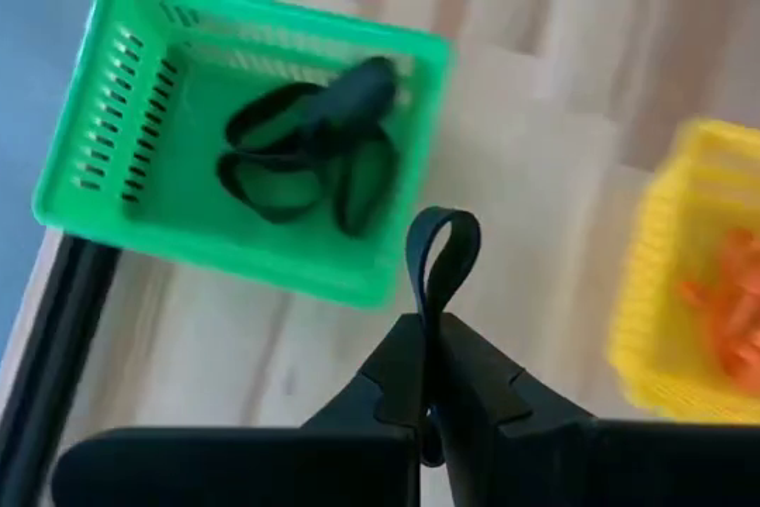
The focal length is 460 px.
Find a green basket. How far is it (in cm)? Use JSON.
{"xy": [103, 134], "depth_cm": 20.2}
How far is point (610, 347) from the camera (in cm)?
22.1
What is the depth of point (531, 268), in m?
0.23
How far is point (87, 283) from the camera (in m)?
0.23
